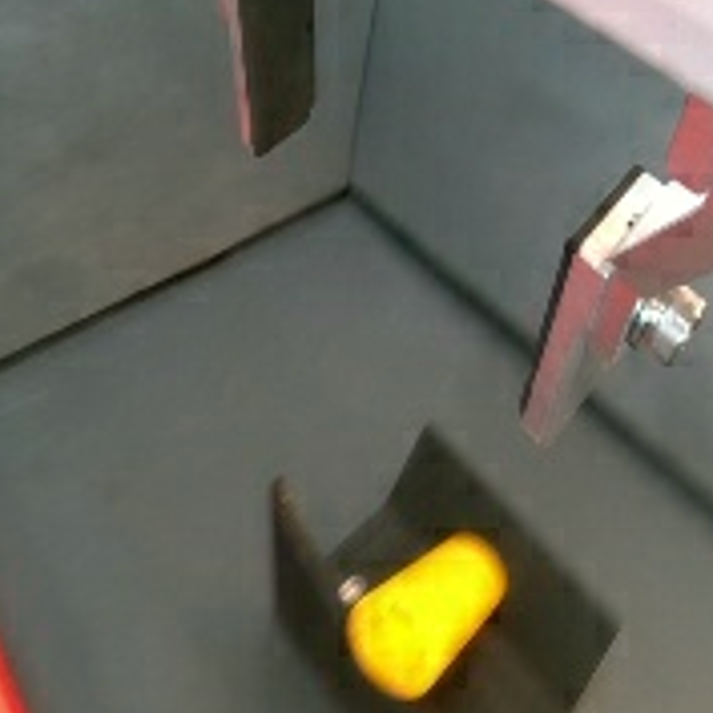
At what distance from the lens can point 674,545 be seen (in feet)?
1.149

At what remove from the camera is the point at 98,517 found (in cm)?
33.3

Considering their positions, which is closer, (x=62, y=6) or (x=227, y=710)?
(x=227, y=710)

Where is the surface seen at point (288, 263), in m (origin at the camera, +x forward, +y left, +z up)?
(0.477, 0.051, 0.052)

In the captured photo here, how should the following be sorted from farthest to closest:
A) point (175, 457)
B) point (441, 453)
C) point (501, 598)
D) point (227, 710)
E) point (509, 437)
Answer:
point (509, 437)
point (175, 457)
point (441, 453)
point (501, 598)
point (227, 710)

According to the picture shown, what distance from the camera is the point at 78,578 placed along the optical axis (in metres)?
0.312

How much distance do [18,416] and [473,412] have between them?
0.903 ft

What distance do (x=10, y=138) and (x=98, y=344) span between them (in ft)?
0.359

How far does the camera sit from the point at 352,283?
468 mm

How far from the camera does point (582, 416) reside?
0.404 m

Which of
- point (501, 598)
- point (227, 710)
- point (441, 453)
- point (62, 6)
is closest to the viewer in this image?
point (227, 710)

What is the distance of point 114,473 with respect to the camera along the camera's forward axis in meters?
0.352

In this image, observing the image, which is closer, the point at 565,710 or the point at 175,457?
the point at 565,710

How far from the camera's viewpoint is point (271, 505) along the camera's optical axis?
10.38 inches

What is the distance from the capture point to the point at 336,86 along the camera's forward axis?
20.75 inches

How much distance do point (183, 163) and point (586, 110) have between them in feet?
0.938

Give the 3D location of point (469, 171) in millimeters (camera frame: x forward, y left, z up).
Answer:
(477, -85, 105)

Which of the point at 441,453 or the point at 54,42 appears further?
the point at 54,42

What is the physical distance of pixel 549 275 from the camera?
432 millimetres

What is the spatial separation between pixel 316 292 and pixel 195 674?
22.9 centimetres

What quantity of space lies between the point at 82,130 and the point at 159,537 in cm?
21.8

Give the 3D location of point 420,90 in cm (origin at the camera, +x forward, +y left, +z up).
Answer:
(51.1, -5.2, 16.1)

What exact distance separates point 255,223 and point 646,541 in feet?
1.028
